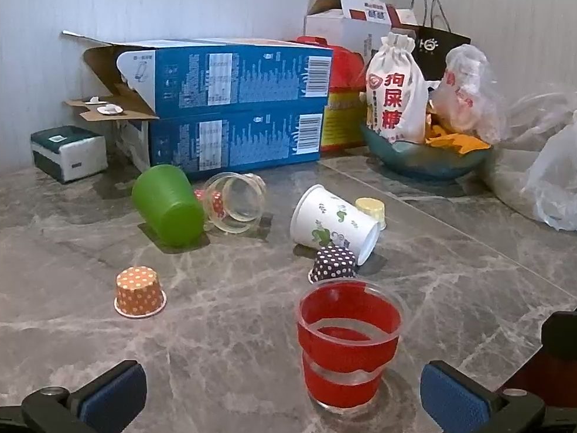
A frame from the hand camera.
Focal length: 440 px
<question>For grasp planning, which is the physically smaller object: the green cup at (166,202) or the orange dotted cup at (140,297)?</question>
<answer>The orange dotted cup</answer>
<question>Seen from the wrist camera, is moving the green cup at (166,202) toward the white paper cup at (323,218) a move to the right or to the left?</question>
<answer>Right</answer>
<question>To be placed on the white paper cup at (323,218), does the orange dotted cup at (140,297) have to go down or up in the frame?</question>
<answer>Up</answer>
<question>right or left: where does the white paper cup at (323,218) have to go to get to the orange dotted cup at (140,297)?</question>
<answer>Left</answer>
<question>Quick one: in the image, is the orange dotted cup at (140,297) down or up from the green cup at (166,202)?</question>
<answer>Down</answer>
